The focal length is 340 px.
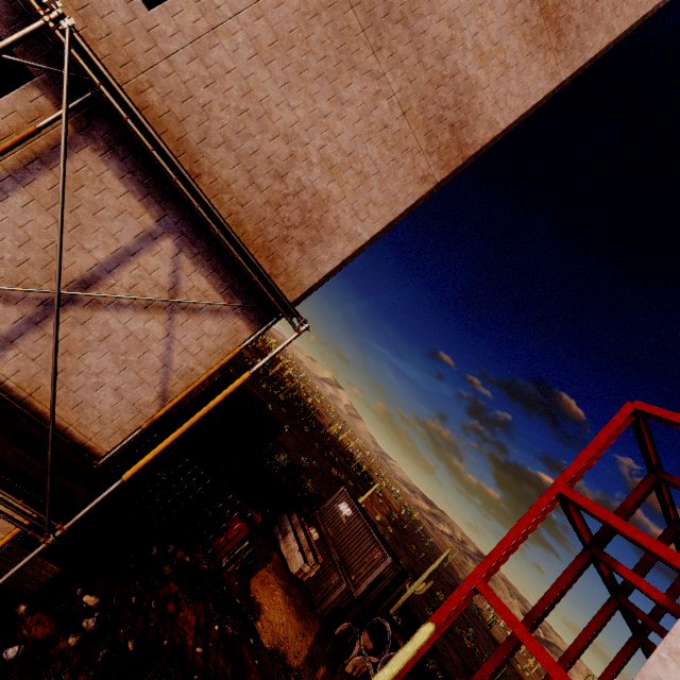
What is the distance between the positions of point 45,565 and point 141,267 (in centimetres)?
727

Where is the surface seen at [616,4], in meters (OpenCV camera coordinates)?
(6.35, -7.69, 7.80)

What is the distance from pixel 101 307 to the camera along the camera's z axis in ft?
17.5

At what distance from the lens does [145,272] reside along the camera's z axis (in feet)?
17.9

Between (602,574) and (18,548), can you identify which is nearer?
(18,548)

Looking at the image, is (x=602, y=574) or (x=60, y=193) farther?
(x=602, y=574)

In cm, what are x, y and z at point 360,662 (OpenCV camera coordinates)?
(99, 1543, 1627)

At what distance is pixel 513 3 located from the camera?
6863 millimetres

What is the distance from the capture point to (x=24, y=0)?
172 inches

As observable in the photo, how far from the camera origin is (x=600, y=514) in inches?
390

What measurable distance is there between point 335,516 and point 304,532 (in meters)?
2.13

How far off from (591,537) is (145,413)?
606 inches

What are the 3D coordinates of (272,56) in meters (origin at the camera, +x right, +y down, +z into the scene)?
(-1.09, -4.59, 5.51)

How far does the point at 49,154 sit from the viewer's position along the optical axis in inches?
187

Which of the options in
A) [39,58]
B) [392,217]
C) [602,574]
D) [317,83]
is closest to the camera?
[39,58]

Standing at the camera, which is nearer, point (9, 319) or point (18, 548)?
point (9, 319)

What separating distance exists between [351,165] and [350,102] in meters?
1.03

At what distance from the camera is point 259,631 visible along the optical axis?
44.8 feet

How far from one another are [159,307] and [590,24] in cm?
1100

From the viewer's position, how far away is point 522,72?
7250mm

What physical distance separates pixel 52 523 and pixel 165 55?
6.53 meters

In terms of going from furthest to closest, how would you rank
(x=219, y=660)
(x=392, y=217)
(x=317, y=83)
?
(x=219, y=660)
(x=392, y=217)
(x=317, y=83)

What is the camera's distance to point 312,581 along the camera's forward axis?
1919cm
